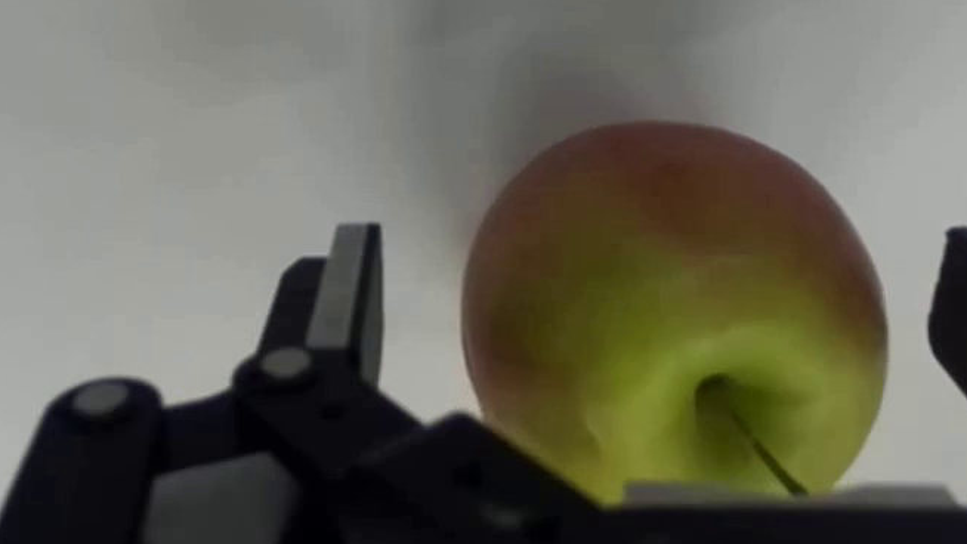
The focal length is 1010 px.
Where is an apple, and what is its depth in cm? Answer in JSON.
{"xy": [669, 284], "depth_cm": 13.6}
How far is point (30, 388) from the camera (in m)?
0.195
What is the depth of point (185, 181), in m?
0.186
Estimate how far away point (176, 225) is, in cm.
18.8
